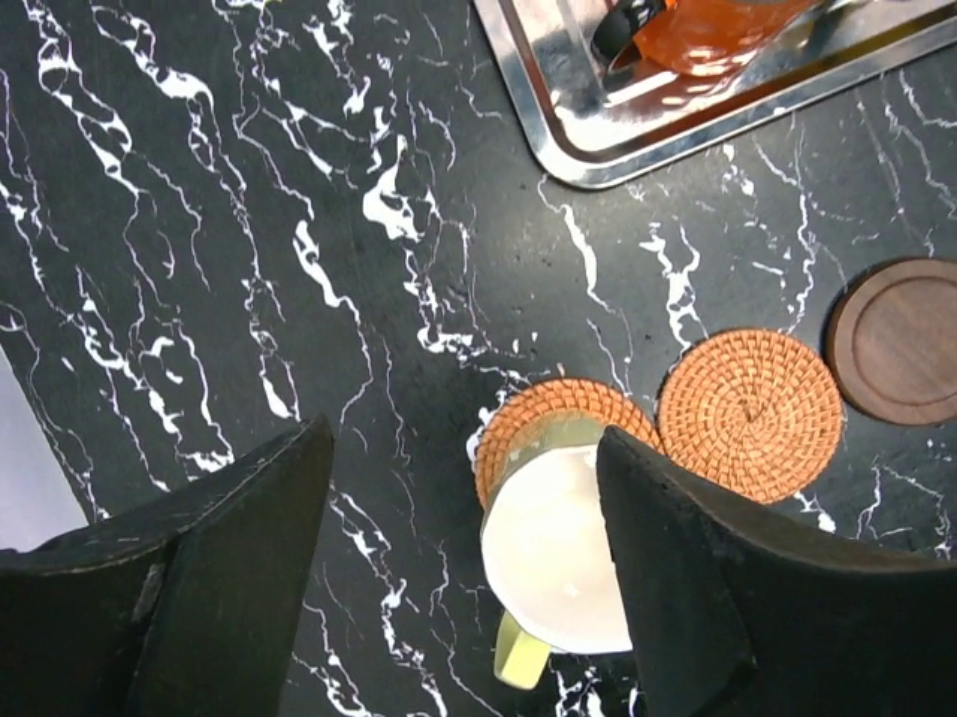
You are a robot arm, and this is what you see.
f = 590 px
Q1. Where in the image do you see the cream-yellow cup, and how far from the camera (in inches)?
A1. x=564, y=545, 8.7 in

